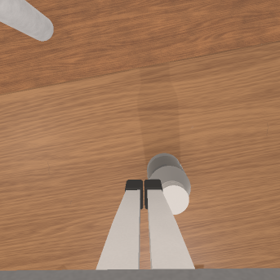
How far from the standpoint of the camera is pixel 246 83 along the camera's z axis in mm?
329

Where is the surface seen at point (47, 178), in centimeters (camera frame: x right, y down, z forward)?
(-12.4, 5.1, 35.1)

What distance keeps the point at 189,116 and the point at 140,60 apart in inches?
29.45

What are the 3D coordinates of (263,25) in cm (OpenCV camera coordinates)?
(46.7, -43.1, 100.6)

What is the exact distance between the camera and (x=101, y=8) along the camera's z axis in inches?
39.11

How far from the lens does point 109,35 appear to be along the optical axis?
39.80 inches

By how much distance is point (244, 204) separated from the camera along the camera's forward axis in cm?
35.9

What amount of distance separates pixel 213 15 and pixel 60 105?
2.868 ft

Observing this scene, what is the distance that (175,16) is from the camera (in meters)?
0.999

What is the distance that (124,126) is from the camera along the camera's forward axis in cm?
33.9

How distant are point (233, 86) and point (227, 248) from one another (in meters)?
0.223

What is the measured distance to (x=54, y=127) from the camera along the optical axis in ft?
1.111

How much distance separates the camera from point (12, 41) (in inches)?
39.92
